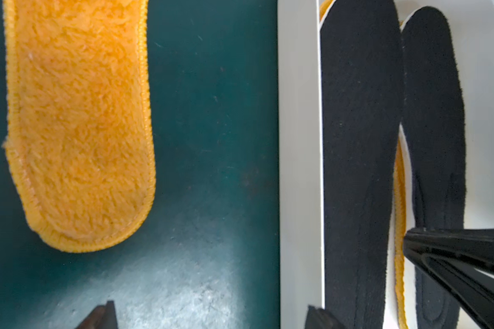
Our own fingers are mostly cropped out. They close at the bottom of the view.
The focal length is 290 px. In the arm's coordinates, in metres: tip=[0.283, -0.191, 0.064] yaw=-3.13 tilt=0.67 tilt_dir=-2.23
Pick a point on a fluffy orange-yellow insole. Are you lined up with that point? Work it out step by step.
Fluffy orange-yellow insole: pixel (77, 83)
Going straight down, the gripper lands at: (166, 275)
Error right in the picture ≈ -0.041 m
Error up in the picture ≈ 0.083 m
Picture right, in the arm's axes = (cos(yaw), sin(yaw)) = (cos(-3.13), sin(-3.13)) = (-1.000, -0.012)
Picture up, in the arm's axes = (-sin(yaw), cos(yaw)) = (0.012, -1.000)
Move = error right · picture right + error up · picture up = -0.041 · (-1.000, -0.012) + 0.083 · (0.012, -1.000) = (0.042, -0.083) m
Goal = tip + move = (0.283, -0.191) + (0.042, -0.083) = (0.325, -0.274) m
Distance to move = √(0.042² + (-0.083)²) = 0.093 m
Lined up (within 0.02 m)? 0.093 ≥ 0.02, so no
